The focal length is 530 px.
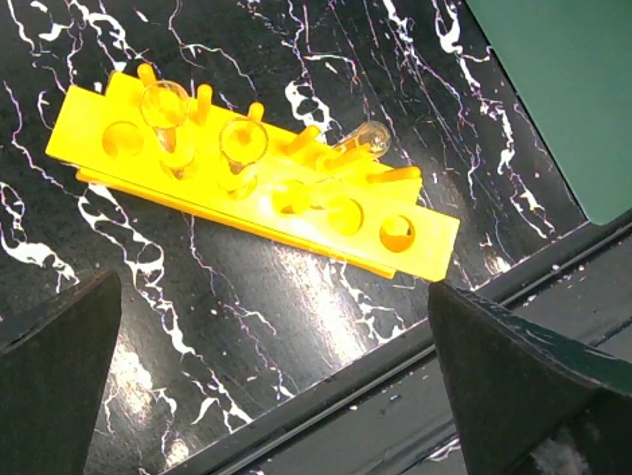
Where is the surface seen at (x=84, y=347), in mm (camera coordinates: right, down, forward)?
(-53, 25, 117)

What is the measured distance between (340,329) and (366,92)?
0.177 meters

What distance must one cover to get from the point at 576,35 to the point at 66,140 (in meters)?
0.398

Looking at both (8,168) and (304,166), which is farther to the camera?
(8,168)

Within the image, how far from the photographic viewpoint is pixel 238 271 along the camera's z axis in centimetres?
37.1

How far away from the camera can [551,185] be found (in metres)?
0.426

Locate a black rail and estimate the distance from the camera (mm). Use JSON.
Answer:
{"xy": [390, 363], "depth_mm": 398}

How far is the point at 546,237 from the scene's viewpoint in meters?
0.425

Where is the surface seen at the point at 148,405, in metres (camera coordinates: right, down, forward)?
(-0.115, 0.115, 0.356)

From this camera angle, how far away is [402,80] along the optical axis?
40.0 cm

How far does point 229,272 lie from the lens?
36.9cm

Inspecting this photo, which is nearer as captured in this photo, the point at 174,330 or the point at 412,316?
the point at 174,330

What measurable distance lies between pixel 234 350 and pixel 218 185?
0.141 m

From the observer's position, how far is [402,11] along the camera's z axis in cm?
40.1

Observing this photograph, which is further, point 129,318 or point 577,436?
point 129,318

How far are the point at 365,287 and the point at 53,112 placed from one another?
0.827 feet

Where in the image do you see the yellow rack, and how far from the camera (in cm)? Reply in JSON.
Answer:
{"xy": [262, 180], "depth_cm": 28.5}

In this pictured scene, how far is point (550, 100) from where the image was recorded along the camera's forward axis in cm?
42.6

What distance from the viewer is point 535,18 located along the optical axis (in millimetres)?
424
